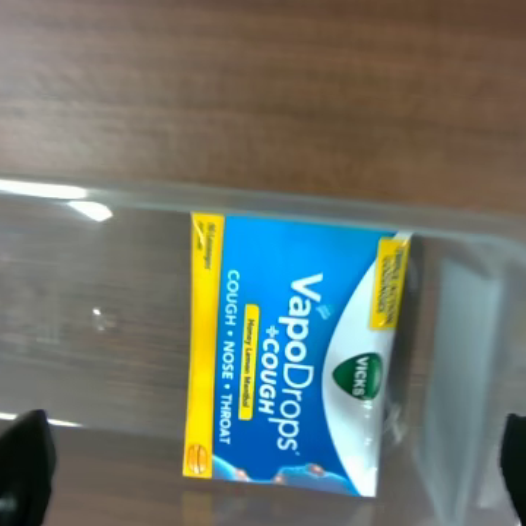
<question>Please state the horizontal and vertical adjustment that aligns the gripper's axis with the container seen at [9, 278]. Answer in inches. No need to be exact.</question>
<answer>left by 5, then down by 1</answer>
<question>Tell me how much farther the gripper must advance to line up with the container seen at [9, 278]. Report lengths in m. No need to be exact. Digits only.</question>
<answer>0.13</answer>
